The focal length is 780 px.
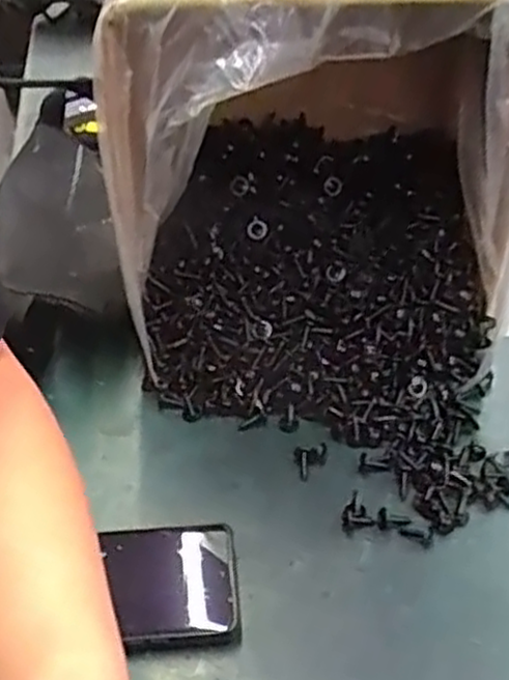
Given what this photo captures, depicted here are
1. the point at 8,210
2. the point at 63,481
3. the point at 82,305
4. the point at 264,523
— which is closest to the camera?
the point at 63,481

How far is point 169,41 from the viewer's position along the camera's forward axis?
43.5 cm

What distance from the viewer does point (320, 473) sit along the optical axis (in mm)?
514

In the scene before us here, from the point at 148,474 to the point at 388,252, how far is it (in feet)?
0.81

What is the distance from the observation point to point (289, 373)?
560 millimetres

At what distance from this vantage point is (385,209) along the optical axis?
61.4 centimetres

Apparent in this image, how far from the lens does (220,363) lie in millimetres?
565

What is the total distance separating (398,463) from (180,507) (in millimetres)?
146

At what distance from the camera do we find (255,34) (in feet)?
1.42

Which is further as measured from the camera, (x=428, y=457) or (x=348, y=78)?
(x=348, y=78)

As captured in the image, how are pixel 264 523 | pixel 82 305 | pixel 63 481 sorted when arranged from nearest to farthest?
pixel 63 481 < pixel 264 523 < pixel 82 305

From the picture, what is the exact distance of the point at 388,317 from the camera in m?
0.57

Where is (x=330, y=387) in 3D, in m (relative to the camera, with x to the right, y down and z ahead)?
(0.054, 0.034, 0.561)

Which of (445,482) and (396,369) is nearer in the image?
(445,482)

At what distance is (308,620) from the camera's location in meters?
0.43

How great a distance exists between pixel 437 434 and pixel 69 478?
27.1cm

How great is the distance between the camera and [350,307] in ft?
1.90

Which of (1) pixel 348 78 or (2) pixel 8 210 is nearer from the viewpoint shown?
(1) pixel 348 78

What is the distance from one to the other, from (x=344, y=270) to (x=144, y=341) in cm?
15.8

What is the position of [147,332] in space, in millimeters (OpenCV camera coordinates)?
(-77, -5, 564)

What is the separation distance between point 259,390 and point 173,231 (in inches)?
5.42

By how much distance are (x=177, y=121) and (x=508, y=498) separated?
305 mm

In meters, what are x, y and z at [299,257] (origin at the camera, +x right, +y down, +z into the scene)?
(0.033, -0.061, 0.592)
